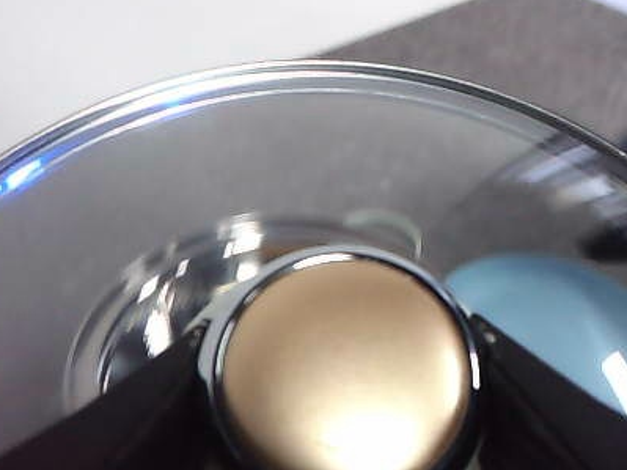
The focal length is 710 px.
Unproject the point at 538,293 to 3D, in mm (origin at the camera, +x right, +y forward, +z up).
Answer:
(60, 188, -15)

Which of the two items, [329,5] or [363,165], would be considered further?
[329,5]

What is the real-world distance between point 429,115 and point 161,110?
75 millimetres

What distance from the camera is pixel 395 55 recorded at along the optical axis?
0.99m

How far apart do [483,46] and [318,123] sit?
86.5 cm

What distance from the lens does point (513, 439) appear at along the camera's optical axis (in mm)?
102

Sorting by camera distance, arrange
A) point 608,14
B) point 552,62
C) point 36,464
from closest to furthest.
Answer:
1. point 36,464
2. point 552,62
3. point 608,14

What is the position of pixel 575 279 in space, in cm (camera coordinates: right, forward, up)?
(7.0, 18.8, -1.2)

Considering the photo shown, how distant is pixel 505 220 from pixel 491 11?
0.98 m

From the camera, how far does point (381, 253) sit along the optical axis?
11.0 centimetres

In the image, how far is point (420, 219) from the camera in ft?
0.65

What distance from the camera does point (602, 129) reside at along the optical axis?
83.1cm

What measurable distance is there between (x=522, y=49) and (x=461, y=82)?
85.3 centimetres

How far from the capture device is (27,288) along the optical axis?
18.0 cm

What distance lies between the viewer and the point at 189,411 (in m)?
0.11

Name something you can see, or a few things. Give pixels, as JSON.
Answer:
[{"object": "lid", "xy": [299, 227]}]

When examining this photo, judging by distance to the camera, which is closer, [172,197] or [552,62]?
[172,197]

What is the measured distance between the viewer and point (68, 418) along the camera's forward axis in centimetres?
9.5
